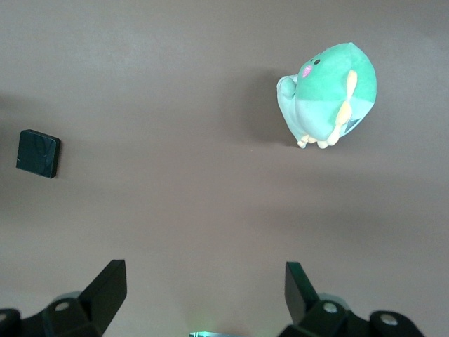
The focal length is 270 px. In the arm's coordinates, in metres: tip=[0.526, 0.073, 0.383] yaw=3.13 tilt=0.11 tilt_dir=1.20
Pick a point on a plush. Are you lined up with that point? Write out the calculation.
Plush: pixel (325, 101)
Going straight down, the gripper lands at: (226, 157)
Gap right in the image ≈ 0.133 m
Gap up in the image ≈ 0.103 m
Image right, in the arm's axes = (cos(yaw), sin(yaw)) = (cos(3.13), sin(3.13)) = (-1.000, 0.012)
Image up, in the arm's axes = (-sin(yaw), cos(yaw)) = (-0.012, -1.000)
Move = gap right × image right + gap up × image up = 0.133 × (-1.000, 0.012) + 0.103 × (-0.012, -1.000) = (-0.134, -0.101) m
Goal = tip + move = (0.526, 0.073) + (-0.134, -0.101) = (0.392, -0.028) m
Length of the move = √((-0.134)² + (-0.101)²) = 0.168 m
Lined up (within 0.02 m)? 0.168 ≥ 0.02, so no
